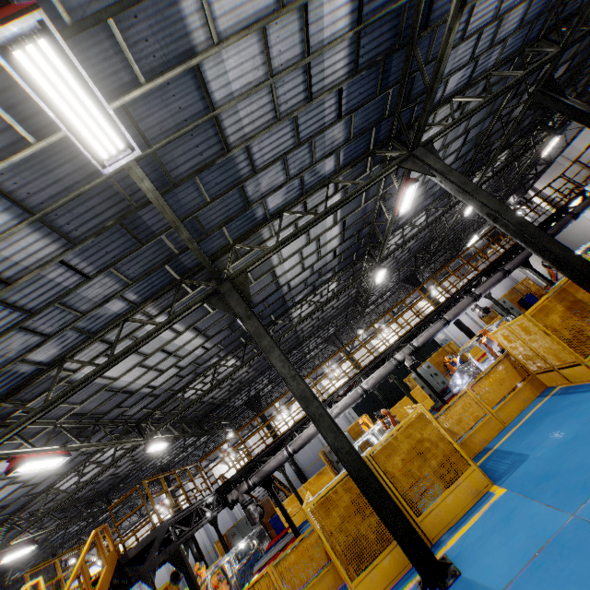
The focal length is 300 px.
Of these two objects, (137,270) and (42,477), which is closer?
(137,270)

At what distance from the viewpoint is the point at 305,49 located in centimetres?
610

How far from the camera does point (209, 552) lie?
101 feet

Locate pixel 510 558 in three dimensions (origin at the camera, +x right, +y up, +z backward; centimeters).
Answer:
(356, -435, -488)

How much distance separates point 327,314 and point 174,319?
1524cm

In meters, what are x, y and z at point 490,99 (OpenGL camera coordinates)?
(6.90, 6.90, -10.39)

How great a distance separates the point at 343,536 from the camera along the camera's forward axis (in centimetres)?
693

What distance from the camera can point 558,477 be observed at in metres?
5.68

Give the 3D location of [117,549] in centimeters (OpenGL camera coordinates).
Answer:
(-520, -747, -865)

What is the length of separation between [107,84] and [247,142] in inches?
114

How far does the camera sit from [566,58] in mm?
14672

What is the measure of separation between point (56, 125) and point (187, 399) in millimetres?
15508

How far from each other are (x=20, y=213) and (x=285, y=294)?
1045 cm

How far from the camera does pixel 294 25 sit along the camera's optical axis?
18.5 feet

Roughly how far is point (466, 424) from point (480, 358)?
35.9ft

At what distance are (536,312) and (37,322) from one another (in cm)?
1310

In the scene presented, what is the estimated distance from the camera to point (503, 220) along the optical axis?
8.34 metres

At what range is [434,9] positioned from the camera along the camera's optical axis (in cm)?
743

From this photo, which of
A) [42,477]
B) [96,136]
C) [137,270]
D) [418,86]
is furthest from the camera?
[42,477]

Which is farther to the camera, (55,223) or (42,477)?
(42,477)

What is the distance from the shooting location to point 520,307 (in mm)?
23359

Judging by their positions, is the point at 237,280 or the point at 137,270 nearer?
the point at 137,270

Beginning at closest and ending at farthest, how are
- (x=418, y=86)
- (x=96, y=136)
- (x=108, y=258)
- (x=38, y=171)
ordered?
(x=96, y=136) < (x=38, y=171) < (x=108, y=258) < (x=418, y=86)
